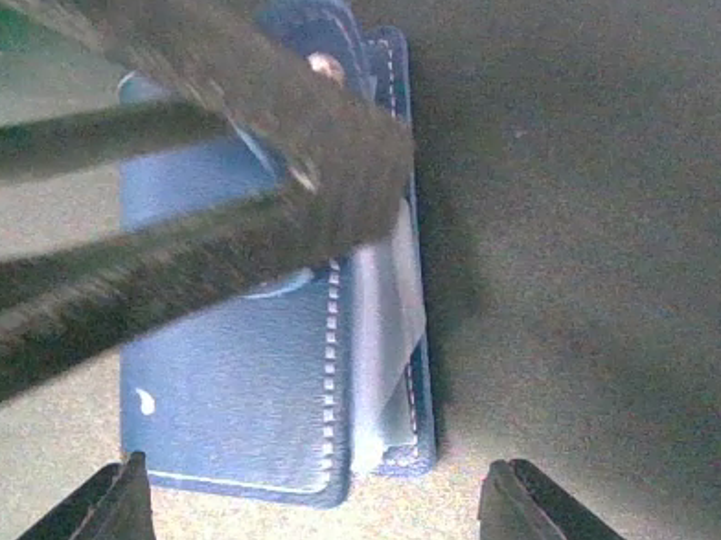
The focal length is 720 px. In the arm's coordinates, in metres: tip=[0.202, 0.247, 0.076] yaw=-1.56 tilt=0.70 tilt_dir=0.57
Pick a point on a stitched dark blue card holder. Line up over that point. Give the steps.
Stitched dark blue card holder: pixel (240, 393)
Spot straight below the gripper: (440, 436)
Offset right in the picture ≈ -0.026 m
Offset up in the picture ≈ 0.011 m
Picture right, in the arm's axes = (cos(yaw), sin(yaw)) = (cos(-1.56), sin(-1.56)) = (0.011, -1.000)
Picture up, in the arm's axes = (-sin(yaw), cos(yaw)) = (1.000, 0.011)
Move = offset right · picture right + offset up · picture up = -0.026 · (0.011, -1.000) + 0.011 · (1.000, 0.011) = (0.011, 0.026) m
New position = tip + move = (0.202, 0.247) + (0.011, 0.026) = (0.213, 0.273) m
Distance to move = √(0.011² + 0.026²) = 0.028 m
Lined up already (within 0.02 m)? 0.028 ≥ 0.02, so no
